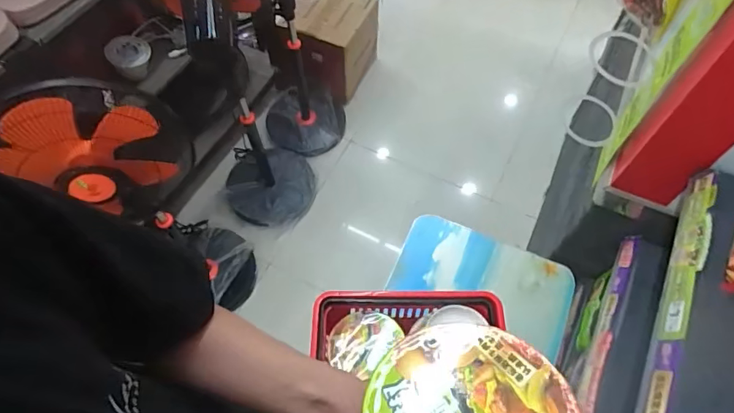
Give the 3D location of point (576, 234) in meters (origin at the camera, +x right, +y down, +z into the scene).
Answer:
(0.455, 0.061, 1.030)

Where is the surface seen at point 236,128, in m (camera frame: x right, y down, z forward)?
(-0.421, -0.252, 1.531)

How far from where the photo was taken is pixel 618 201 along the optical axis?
1.059 metres

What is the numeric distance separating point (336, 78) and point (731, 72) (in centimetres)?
132.0

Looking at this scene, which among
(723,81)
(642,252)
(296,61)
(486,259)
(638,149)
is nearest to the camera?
(723,81)

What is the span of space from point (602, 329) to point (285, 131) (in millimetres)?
1256

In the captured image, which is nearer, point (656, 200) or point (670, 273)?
point (670, 273)

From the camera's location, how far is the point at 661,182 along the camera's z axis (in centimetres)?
82.2

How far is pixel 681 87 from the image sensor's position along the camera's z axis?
69.7 centimetres

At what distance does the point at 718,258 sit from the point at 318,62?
140.9cm

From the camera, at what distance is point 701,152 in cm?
74.1

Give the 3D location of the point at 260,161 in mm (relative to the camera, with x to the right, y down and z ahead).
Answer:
(-365, -155, 1626)

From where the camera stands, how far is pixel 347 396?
410mm

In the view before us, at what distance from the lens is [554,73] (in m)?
2.046

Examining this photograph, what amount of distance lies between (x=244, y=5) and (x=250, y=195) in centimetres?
68.0

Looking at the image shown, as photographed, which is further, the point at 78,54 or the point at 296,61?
the point at 296,61

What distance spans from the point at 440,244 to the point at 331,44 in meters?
0.911

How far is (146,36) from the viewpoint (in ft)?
4.291

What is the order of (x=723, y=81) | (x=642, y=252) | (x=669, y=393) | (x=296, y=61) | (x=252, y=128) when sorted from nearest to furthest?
(x=669, y=393), (x=723, y=81), (x=642, y=252), (x=252, y=128), (x=296, y=61)

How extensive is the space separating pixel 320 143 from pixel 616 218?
110.0 cm

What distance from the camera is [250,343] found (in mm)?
443

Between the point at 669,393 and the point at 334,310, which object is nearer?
the point at 669,393

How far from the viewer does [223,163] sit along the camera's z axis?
1606mm
